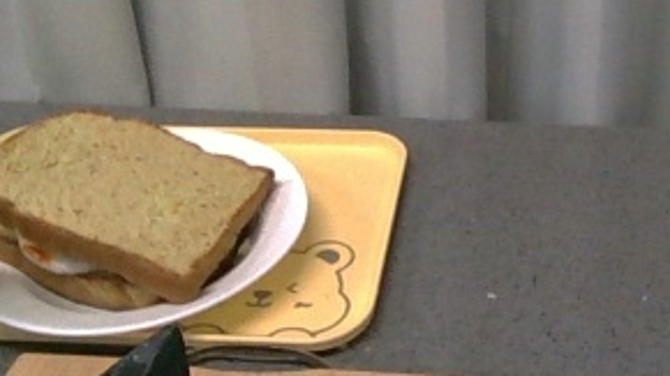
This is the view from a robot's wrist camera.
- What is the real-world size of the top slice at (125, 197) at its longest?
- about 0.149 m
- What's the range from the camera to the top slice at (125, 197)?
- about 0.515 m
